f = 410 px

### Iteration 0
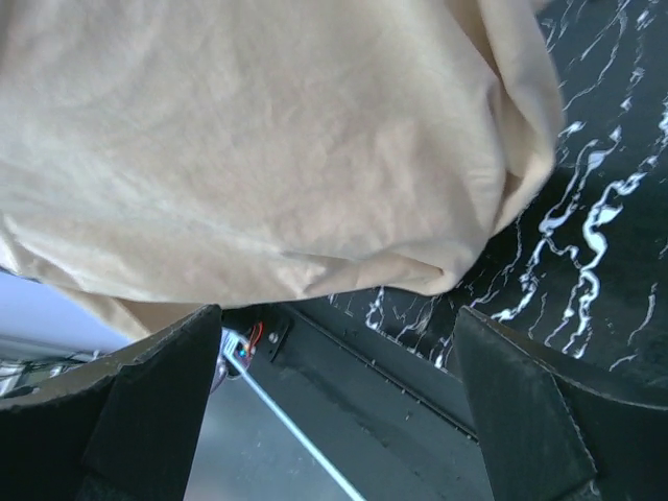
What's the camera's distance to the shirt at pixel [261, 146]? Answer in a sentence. From where the picture was taken, the shirt at pixel [261, 146] is about 20.0 cm away.
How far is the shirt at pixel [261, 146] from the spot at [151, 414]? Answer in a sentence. The actual distance between the shirt at pixel [261, 146] and the spot at [151, 414] is close to 13.9 cm.
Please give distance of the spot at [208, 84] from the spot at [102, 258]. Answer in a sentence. The spot at [208, 84] and the spot at [102, 258] are 16.8 cm apart.
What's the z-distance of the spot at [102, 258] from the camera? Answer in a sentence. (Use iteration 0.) The estimated depth of the spot at [102, 258] from the camera is 27.9 cm.

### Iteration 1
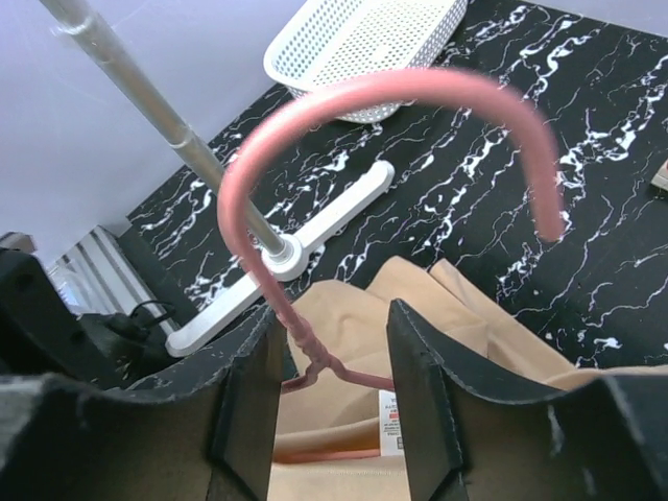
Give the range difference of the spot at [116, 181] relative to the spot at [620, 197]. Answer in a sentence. The extra depth of the spot at [116, 181] over the spot at [620, 197] is 20.1 cm.
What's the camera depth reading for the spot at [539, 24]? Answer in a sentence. The picture puts the spot at [539, 24] at a depth of 62.1 cm.
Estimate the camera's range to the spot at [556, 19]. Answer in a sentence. The spot at [556, 19] lies at roughly 61.5 cm from the camera.
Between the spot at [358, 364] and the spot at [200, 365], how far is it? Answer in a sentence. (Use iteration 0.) The segment joining the spot at [200, 365] and the spot at [358, 364] has a length of 39.3 cm.
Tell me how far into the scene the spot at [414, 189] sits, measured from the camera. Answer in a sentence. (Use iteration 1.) The distance between the lens and the spot at [414, 189] is 54.4 cm.

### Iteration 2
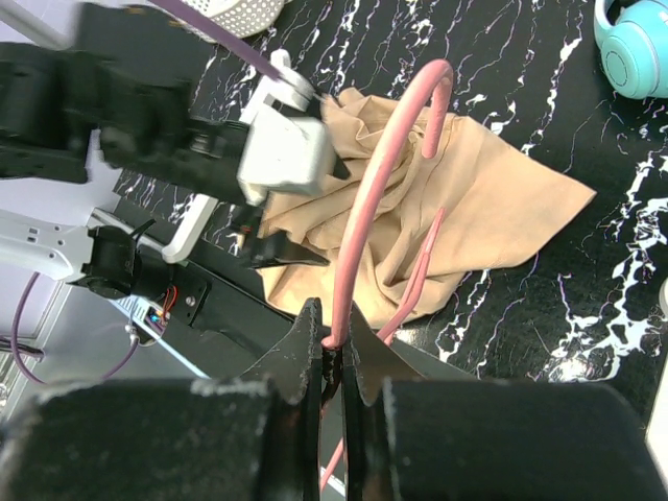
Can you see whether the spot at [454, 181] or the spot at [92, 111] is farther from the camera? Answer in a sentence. Of the spot at [454, 181] and the spot at [92, 111], the one sitting further away is the spot at [454, 181].
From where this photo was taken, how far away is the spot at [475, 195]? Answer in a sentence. The depth of the spot at [475, 195] is 41.8 cm.

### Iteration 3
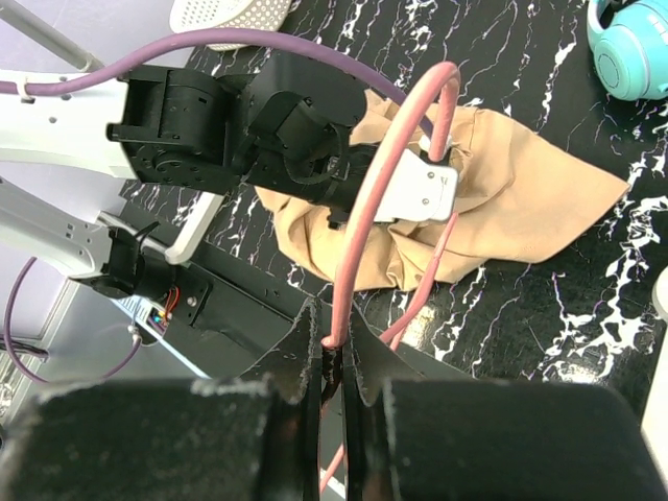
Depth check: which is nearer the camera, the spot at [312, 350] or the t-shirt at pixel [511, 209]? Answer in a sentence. When the spot at [312, 350] and the t-shirt at pixel [511, 209] are compared by distance to the camera, the closer is the spot at [312, 350].
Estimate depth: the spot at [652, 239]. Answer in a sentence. The depth of the spot at [652, 239] is 34.8 cm.
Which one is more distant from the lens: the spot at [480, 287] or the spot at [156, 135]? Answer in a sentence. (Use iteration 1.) Of the spot at [480, 287] and the spot at [156, 135], the one farther from the camera is the spot at [156, 135].
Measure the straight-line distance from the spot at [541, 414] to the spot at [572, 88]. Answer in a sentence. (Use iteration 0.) Going straight from the spot at [541, 414] to the spot at [572, 88] covers 46.6 cm.
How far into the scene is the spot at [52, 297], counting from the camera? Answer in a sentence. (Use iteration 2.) The spot at [52, 297] is at a depth of 79.4 cm.
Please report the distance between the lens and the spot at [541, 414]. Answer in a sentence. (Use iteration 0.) Along the camera's viewing axis, the spot at [541, 414] is 8.5 cm out.
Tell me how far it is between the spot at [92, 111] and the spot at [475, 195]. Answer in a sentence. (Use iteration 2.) The vector from the spot at [92, 111] to the spot at [475, 195] has a length of 33.9 cm.
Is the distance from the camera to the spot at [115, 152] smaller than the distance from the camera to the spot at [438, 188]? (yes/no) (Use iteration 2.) yes
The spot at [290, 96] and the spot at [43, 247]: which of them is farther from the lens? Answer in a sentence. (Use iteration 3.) Between the spot at [290, 96] and the spot at [43, 247], the more distant from the lens is the spot at [43, 247].
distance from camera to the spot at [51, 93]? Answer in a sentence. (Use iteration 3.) The spot at [51, 93] has a depth from the camera of 25.8 cm.
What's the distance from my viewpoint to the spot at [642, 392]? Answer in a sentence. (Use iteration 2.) In camera coordinates, the spot at [642, 392] has a depth of 32.4 cm.
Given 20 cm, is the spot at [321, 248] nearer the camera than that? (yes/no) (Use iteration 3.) no
